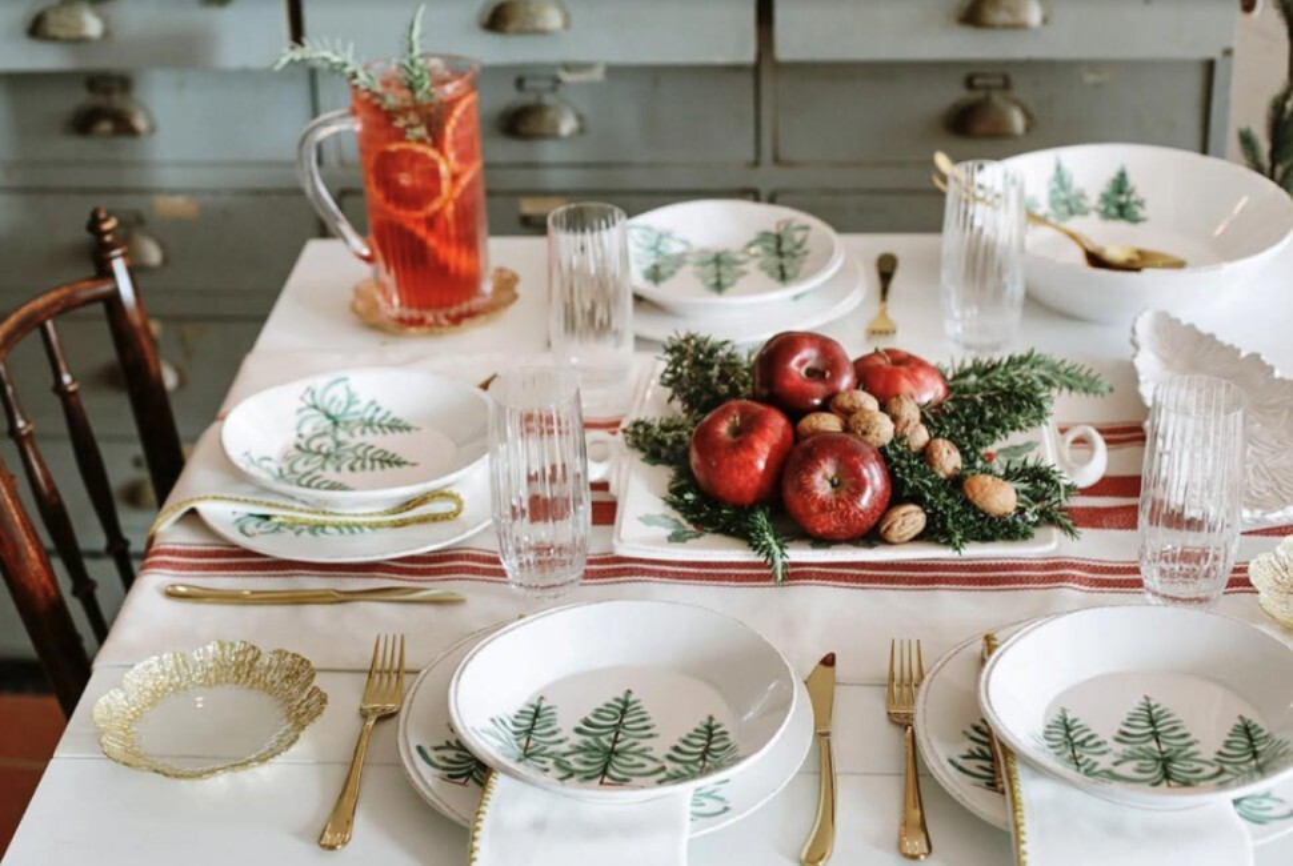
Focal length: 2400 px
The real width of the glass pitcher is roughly 0.5 ft.
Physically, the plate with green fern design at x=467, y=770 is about 0.8 ft in length.
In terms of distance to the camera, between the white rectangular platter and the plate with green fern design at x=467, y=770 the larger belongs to the white rectangular platter.
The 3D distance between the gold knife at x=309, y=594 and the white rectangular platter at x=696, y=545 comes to 1.0 ft.
